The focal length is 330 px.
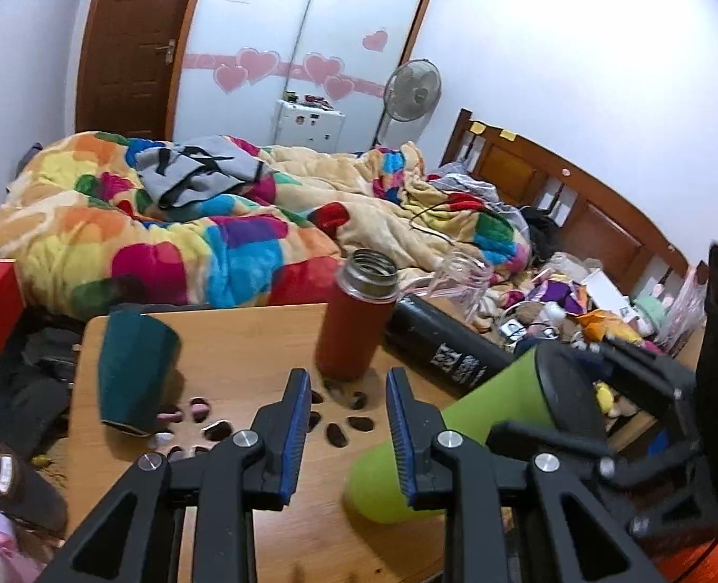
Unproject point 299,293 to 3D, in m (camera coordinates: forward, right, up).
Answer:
(0.595, -0.110, -0.004)

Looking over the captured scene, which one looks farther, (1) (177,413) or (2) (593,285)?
(2) (593,285)

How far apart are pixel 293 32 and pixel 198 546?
2332mm

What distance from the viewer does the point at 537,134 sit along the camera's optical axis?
4.125ft

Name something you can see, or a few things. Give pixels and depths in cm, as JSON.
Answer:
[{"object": "lime green cup", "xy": [496, 402], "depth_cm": 12.9}, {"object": "wooden table", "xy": [245, 357], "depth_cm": 32.2}, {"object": "black flask", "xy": [441, 345], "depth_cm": 34.9}, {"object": "colourful quilt", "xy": [192, 229], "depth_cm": 52.6}, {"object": "red flask", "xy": [356, 319], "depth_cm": 28.1}, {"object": "dark teal cup", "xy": [135, 372], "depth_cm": 19.6}]

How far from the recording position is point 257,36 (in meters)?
1.497

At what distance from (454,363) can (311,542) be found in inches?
9.29

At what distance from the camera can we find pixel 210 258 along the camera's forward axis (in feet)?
1.666

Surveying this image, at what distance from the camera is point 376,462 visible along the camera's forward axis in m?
0.190

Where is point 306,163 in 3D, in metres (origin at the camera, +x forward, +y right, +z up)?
(1.078, -0.184, 0.454)

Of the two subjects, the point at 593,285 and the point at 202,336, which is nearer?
the point at 202,336

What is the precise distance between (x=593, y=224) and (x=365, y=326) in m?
1.289

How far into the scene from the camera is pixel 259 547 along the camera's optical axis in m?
0.173

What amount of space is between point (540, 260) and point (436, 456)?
3.879 feet

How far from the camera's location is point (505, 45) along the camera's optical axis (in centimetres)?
126.9

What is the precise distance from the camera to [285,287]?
22.80 inches

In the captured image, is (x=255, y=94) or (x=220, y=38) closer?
(x=220, y=38)

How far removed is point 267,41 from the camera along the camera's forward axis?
60.99 inches
